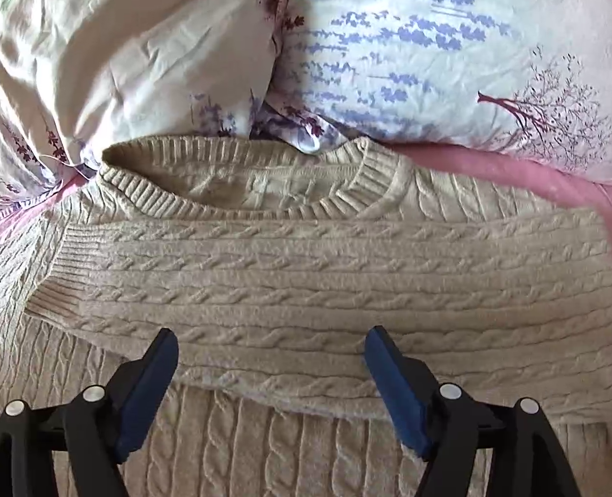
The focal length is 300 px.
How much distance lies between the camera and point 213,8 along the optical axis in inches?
5.56

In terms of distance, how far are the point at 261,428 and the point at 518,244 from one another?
0.174 metres

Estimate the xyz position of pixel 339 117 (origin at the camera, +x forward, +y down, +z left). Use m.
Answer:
(0.196, -0.091, -0.025)

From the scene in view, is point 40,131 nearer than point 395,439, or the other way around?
point 395,439

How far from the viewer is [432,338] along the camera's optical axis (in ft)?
0.419

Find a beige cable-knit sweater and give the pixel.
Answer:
(274,465)

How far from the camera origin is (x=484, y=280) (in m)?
0.144

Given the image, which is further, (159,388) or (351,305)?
(351,305)

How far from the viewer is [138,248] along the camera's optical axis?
17.8 centimetres

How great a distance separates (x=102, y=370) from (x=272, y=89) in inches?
8.66

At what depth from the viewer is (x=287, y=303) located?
0.144m

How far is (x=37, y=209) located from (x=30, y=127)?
12.0cm

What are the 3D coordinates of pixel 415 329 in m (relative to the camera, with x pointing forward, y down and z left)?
(0.131, 0.037, -0.052)

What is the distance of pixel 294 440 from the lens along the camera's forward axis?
11.3cm

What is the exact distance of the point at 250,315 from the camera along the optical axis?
14.2 centimetres

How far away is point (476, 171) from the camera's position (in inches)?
7.56

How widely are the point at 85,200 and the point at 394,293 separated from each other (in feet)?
0.827

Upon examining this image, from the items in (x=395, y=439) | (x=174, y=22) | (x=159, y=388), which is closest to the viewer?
(x=159, y=388)
